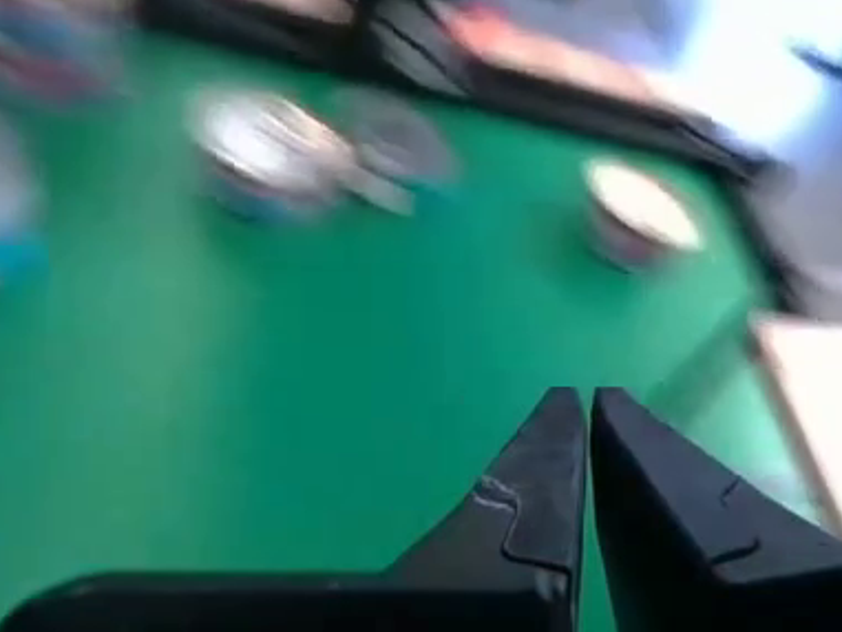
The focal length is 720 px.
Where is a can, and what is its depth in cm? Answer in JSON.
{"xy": [277, 155], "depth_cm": 43.8}
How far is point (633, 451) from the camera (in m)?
0.082
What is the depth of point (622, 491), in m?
0.084
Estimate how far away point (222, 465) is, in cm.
34.0
